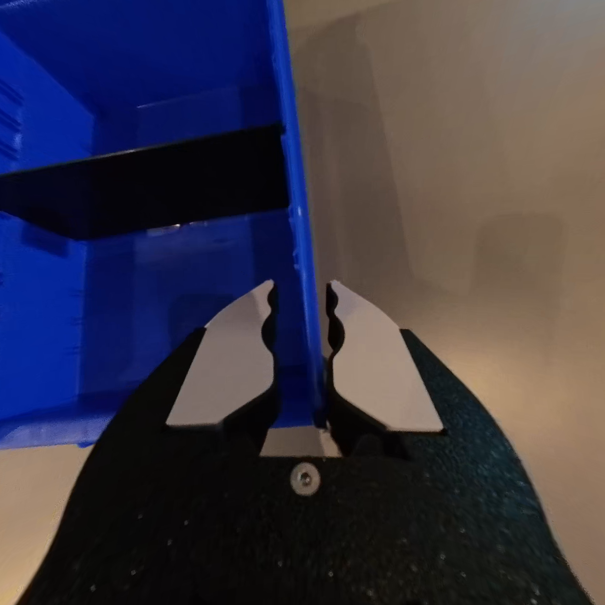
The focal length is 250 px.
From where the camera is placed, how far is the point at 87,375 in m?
0.200

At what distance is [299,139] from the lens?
0.362 feet

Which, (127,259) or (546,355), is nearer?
(546,355)

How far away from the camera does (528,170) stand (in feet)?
0.620

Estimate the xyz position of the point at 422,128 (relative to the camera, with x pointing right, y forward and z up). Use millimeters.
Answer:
(97, 206, 141)

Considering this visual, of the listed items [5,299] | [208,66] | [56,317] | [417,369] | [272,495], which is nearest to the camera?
[272,495]

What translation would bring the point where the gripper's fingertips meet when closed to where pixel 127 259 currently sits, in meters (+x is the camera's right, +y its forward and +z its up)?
(-0.148, 0.070, 0.027)

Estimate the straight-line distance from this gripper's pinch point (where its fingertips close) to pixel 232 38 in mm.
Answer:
209

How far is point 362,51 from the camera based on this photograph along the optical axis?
225 millimetres

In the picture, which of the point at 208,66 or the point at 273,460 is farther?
the point at 208,66

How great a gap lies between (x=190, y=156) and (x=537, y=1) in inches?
12.51

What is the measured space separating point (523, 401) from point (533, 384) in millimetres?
13

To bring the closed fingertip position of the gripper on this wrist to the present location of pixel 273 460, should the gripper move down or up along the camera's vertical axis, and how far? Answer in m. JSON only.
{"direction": "down", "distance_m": 0.042}

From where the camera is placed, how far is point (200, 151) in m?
0.138

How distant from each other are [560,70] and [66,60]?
381 millimetres

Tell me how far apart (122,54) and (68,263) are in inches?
6.53

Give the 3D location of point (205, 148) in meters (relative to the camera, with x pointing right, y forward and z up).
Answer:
(-0.052, 0.137, 0.083)

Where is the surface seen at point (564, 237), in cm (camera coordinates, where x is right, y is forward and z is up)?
(18.3, 17.7, 4.6)

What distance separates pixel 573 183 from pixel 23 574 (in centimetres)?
48.5

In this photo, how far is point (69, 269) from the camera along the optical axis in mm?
205

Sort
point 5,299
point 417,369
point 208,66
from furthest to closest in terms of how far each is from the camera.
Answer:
point 208,66 → point 5,299 → point 417,369

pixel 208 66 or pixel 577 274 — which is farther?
pixel 208 66

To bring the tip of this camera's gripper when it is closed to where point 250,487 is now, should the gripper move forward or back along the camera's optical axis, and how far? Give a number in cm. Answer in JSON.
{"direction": "back", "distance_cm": 9.6}

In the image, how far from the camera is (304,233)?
10.3 centimetres

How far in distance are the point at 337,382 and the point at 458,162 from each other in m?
0.212

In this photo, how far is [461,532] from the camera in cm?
4.3

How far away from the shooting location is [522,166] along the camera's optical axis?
0.624ft
